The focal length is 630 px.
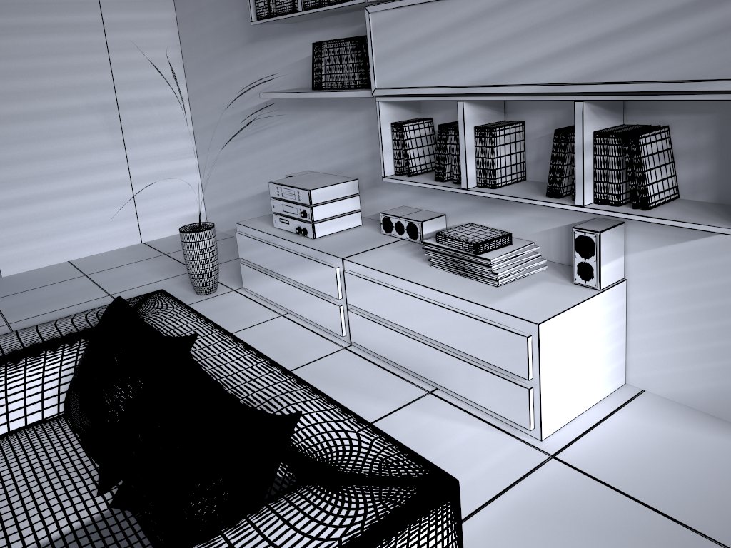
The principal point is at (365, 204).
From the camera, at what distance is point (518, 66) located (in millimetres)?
2281

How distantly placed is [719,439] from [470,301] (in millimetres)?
952

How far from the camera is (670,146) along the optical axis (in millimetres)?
2175

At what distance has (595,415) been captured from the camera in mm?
2357

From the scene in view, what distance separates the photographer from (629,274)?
244 cm

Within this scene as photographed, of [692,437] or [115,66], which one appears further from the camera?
[115,66]

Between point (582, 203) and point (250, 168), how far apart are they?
10.1 feet

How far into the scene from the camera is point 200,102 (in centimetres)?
529

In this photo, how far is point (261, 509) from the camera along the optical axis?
1.21m

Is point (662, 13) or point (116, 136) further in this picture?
point (116, 136)

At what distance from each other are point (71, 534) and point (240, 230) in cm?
240

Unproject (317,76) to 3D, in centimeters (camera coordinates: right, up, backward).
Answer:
(-26, 70, -344)

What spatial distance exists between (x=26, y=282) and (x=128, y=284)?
855 millimetres

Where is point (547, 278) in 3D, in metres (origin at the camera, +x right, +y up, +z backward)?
(0.73, -0.30, -2.53)

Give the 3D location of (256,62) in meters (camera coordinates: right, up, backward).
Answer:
(-0.76, 0.99, -4.39)

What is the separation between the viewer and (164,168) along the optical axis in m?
5.41

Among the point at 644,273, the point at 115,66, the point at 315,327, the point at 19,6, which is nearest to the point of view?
the point at 644,273

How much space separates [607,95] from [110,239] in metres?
4.33

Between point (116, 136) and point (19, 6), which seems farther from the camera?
point (116, 136)

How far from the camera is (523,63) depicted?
2.26m

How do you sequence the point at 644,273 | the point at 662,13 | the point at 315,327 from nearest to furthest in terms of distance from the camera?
the point at 662,13, the point at 644,273, the point at 315,327

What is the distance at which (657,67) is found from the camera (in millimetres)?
1884

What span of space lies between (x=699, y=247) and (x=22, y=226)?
4.58m
